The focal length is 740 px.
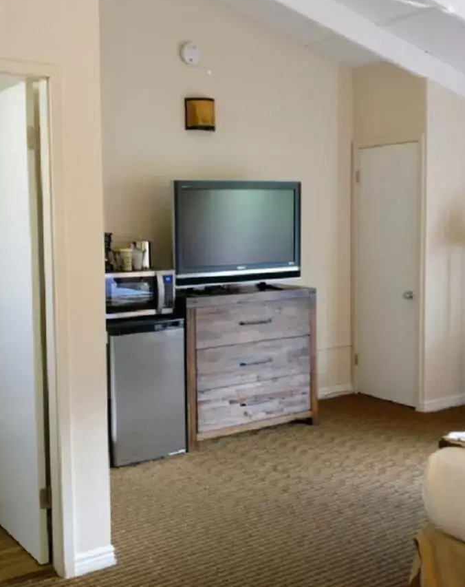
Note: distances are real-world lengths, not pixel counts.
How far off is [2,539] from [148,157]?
2.56 m

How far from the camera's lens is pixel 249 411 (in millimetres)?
4825

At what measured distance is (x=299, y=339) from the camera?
5023mm

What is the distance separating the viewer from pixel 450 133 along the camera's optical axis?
531 cm

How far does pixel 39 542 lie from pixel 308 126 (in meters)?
3.64

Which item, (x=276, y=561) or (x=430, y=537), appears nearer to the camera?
(x=430, y=537)

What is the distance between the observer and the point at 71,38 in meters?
2.85

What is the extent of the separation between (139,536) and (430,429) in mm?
2388

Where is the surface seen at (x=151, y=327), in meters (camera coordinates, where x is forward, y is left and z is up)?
(4.33, 0.48, -0.20)

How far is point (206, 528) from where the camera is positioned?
3505mm

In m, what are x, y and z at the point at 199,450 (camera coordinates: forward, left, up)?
(4.63, 0.20, -0.98)

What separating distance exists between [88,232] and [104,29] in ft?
7.32

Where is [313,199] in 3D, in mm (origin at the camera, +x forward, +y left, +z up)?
(5650, -622, 721)

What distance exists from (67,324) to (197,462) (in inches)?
70.0

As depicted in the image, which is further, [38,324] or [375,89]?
[375,89]

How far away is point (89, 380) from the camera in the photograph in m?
3.01

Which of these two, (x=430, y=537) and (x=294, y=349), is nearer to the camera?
(x=430, y=537)

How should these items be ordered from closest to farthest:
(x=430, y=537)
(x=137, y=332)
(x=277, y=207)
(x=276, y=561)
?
(x=430, y=537) < (x=276, y=561) < (x=137, y=332) < (x=277, y=207)

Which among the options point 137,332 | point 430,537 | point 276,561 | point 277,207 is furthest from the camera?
point 277,207

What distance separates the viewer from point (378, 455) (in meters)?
4.49

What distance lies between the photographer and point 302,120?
5.54 m

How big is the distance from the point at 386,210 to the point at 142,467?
2.68 m

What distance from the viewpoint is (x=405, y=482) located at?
160 inches
